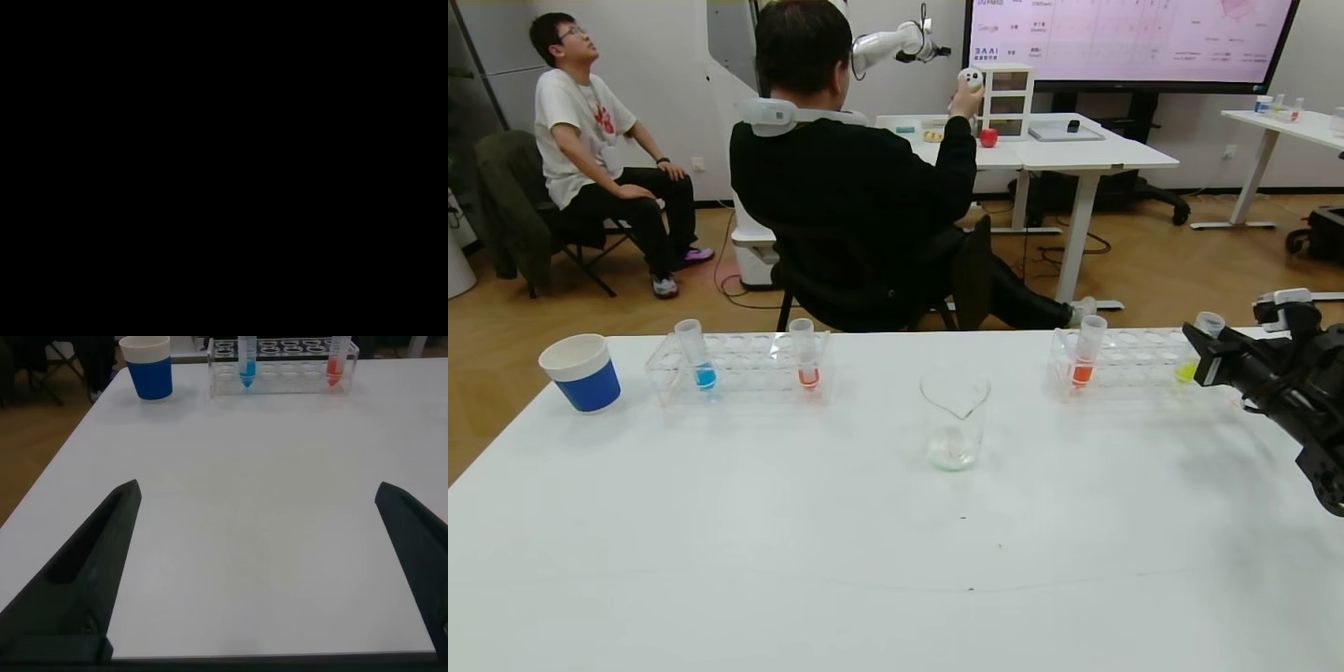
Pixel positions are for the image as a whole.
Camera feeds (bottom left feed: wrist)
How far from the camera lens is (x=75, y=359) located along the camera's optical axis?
9.868 ft

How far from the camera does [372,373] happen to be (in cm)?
56.1

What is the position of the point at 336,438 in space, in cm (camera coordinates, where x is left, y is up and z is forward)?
(-15.4, 8.8, 40.5)

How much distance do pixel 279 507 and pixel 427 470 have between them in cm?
19.1

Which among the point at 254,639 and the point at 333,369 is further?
the point at 333,369

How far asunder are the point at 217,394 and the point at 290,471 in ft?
0.77

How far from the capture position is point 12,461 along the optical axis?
1.70 meters

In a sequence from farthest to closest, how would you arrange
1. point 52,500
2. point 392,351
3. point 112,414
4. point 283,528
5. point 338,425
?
point 392,351 > point 112,414 > point 338,425 > point 52,500 > point 283,528

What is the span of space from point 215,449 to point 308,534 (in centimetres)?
17.6

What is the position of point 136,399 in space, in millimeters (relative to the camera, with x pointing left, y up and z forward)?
(148, 179, 518)

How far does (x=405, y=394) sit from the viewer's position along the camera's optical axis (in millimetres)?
496

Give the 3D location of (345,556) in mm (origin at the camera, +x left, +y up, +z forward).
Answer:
(-109, -47, 266)

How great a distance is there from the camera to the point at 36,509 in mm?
332

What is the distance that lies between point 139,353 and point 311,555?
375mm

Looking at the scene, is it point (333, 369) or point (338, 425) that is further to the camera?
point (333, 369)

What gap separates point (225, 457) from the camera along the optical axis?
385 mm

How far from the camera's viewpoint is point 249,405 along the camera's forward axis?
48.7cm

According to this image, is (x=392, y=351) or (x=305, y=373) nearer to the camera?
(x=305, y=373)

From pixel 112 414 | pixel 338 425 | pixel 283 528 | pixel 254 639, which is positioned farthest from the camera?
pixel 112 414

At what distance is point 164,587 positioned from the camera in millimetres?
254

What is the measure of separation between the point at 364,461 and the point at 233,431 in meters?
0.18

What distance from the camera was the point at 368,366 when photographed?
58.9 centimetres

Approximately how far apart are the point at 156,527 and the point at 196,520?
0.04m
